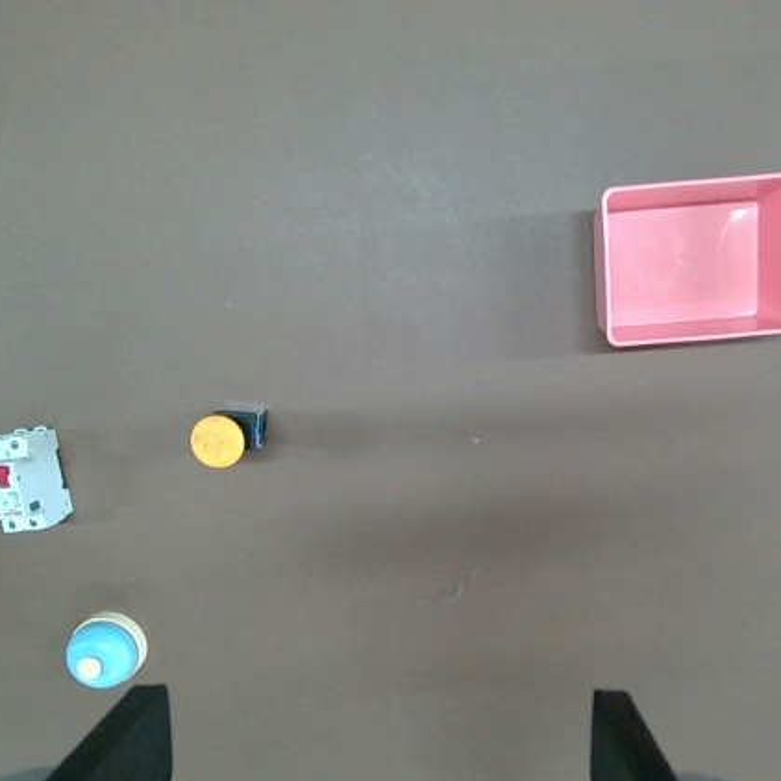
To aim at the yellow button, must I shift up or down in what my camera sees?
Up
How far must you still advance to be level with the yellow button in cm?
Around 36.7 cm
How far is the yellow button laterally from where the fingertips are in cm?
14.4 cm left
